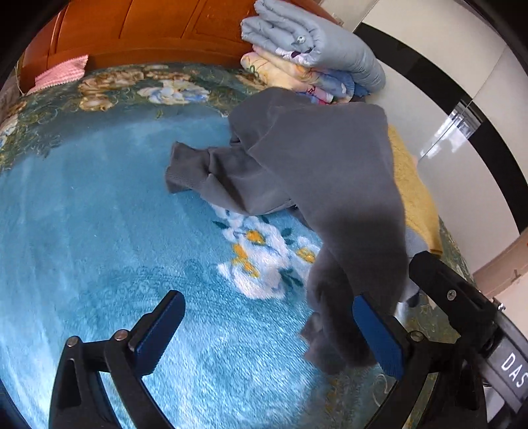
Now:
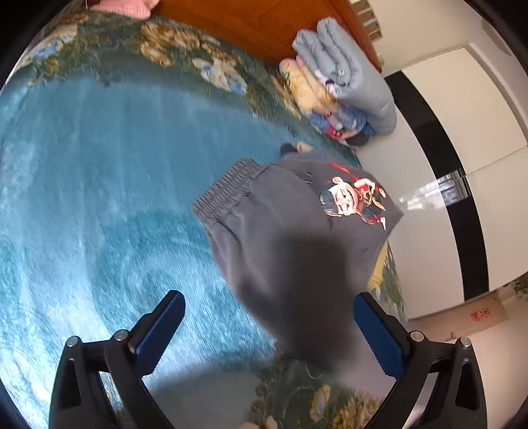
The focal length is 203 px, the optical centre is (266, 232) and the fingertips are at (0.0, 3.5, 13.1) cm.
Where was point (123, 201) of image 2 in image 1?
[73, 274]
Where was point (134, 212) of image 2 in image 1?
[85, 283]
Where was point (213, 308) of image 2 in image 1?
[214, 382]
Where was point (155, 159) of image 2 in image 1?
[101, 210]
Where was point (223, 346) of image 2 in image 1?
[242, 424]
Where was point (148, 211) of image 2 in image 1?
[100, 278]
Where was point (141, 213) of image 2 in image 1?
[93, 283]
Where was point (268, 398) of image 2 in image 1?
out of view
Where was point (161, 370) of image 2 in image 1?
out of view
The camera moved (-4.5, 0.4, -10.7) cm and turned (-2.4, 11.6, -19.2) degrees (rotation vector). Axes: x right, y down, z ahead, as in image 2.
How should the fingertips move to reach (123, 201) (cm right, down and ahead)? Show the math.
Same point in image 1: (73, 274)
Lens distortion: too large to triangulate
Depth ≈ 19.2 cm
Right of the camera ≈ -16.6 cm
Down from the camera ≈ -3.6 cm
From the fingertips = (right, down, depth) - fingertips = (-16.6, -3.6, 19.2) - (0.0, 3.5, 13.1) = (-16.6, -7.1, 6.1) cm
Between the fingers? no
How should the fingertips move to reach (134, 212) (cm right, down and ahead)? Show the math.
Same point in image 1: (85, 283)
Lens distortion: too large to triangulate
Depth ≈ 19.9 cm
Right of the camera ≈ -15.4 cm
Down from the camera ≈ -2.4 cm
From the fingertips = (right, down, depth) - fingertips = (-15.4, -2.4, 19.9) - (0.0, 3.5, 13.1) = (-15.4, -5.9, 6.8) cm
Between the fingers? no
